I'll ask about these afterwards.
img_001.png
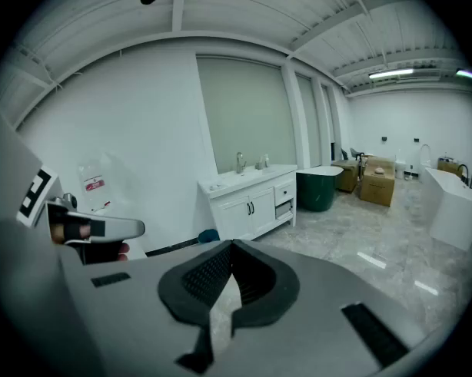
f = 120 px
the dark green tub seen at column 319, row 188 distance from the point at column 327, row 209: 0.50 m.
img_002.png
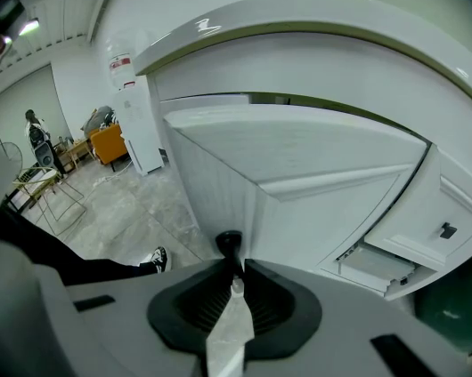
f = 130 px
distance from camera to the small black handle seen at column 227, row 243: 0.10 m.
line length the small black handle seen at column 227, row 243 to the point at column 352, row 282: 0.52 m.
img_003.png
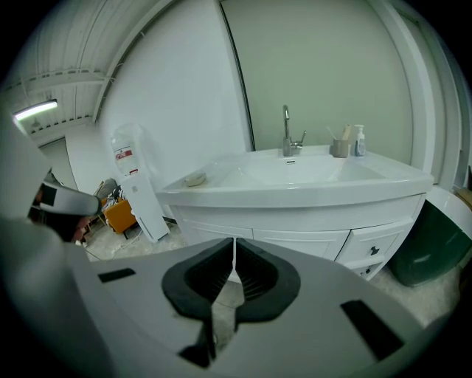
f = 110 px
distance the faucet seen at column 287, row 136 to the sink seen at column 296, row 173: 0.21 m.
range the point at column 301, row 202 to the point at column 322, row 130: 0.73 m.
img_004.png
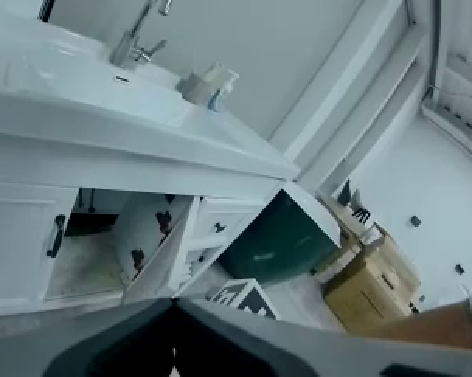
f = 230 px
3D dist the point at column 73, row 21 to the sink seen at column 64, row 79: 0.31 m.
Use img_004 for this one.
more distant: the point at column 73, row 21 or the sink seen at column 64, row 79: The point at column 73, row 21.
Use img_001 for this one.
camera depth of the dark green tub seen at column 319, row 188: 1.36 m.
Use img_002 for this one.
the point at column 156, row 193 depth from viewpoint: 1.03 m.
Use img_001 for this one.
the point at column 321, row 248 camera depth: 1.00 m.
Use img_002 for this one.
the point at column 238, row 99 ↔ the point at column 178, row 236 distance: 0.75 m.
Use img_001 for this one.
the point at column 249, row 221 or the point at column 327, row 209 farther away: The point at column 327, row 209.
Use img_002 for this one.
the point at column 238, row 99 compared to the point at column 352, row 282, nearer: The point at column 238, row 99.
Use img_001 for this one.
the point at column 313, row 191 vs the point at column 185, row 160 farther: The point at column 313, row 191.
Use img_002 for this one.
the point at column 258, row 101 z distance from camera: 0.21 m.
